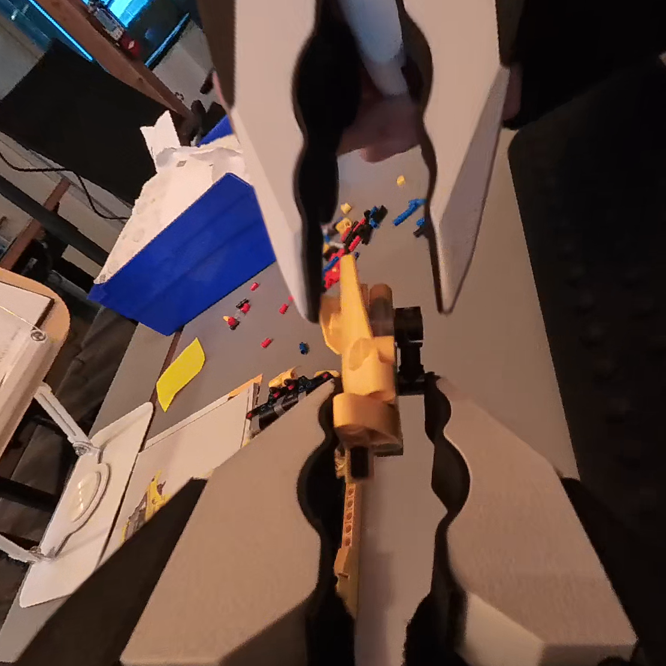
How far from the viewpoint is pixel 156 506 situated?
0.448m

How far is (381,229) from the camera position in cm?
46.2

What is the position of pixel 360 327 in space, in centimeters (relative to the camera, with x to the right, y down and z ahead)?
(0.8, 0.0, 12.6)

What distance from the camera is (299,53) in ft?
0.519

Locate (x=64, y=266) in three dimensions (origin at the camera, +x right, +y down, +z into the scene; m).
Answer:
(-1.142, -0.243, 2.373)

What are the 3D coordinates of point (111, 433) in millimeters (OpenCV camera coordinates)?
(-274, 136, 634)

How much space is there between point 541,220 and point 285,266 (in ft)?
0.661

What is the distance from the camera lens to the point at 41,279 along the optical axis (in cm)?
208.9

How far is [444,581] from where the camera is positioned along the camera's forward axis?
6.7cm

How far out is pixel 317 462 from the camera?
0.319 feet

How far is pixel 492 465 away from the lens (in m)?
0.092

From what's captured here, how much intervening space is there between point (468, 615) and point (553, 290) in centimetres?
22.7

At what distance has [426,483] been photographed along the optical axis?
0.832 ft

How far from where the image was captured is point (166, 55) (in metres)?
5.062
